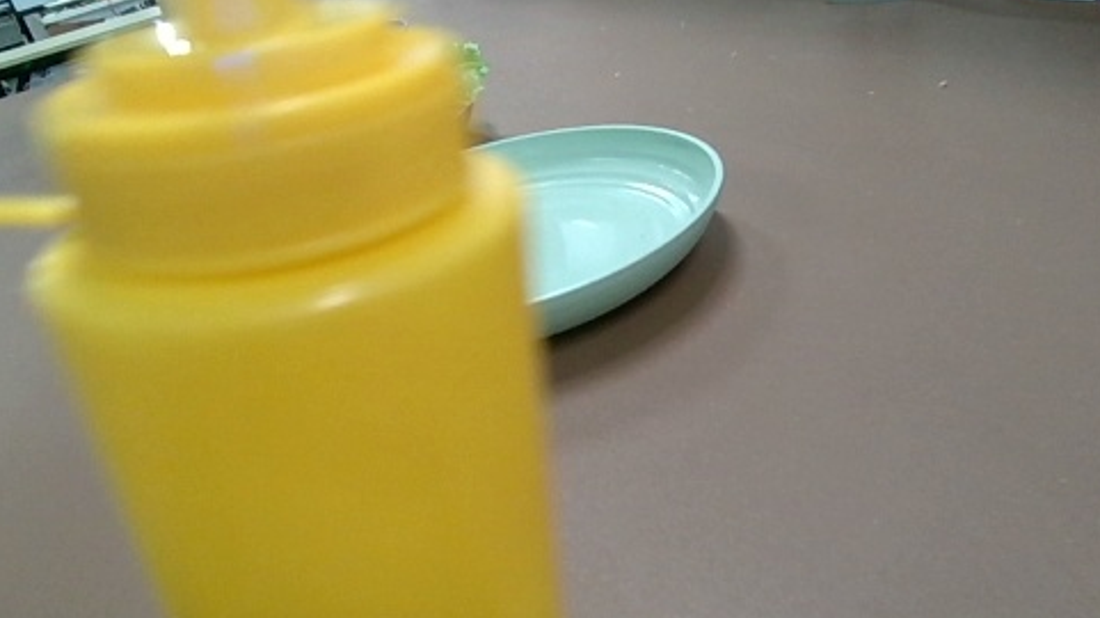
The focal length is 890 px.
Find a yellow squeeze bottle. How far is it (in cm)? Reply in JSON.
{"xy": [287, 310], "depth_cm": 6.9}
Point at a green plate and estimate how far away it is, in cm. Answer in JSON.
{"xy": [623, 195], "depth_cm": 41.4}
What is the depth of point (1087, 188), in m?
0.328
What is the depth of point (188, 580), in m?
0.087
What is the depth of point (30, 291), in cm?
53.5
